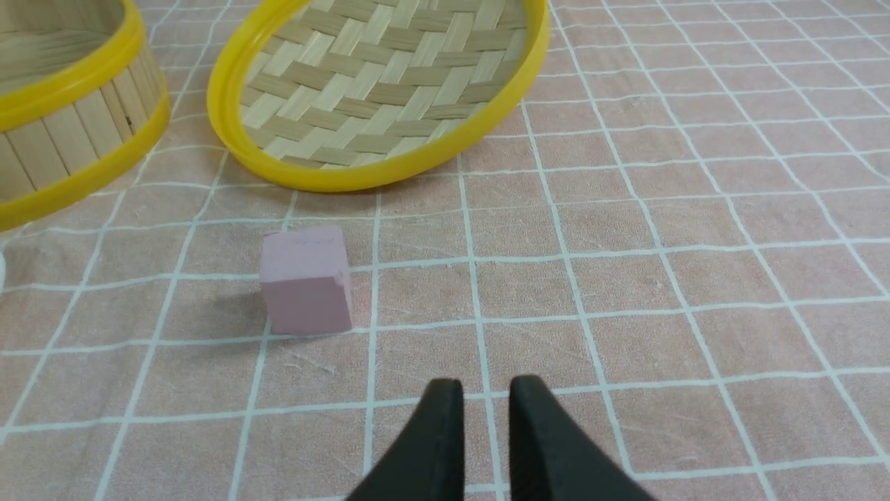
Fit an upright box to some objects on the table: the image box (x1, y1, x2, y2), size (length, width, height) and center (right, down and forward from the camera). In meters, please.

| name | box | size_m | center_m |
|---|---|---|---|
| pink cube | [259, 226, 352, 335] | [0.036, 0.032, 0.034] | [-0.059, 0.015, 0.282] |

